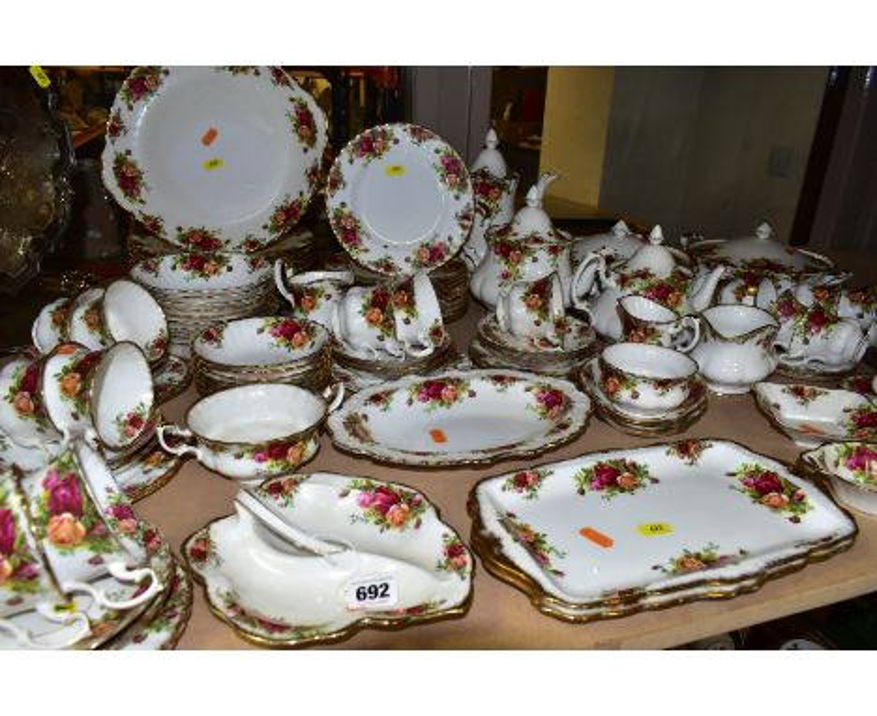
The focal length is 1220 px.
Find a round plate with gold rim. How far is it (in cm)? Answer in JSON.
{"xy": [214, 154], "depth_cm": 159.9}
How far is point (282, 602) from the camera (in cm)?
107.5
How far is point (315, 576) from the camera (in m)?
1.09
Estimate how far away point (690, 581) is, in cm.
109.6
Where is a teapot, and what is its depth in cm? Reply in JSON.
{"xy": [643, 282], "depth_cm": 143.9}
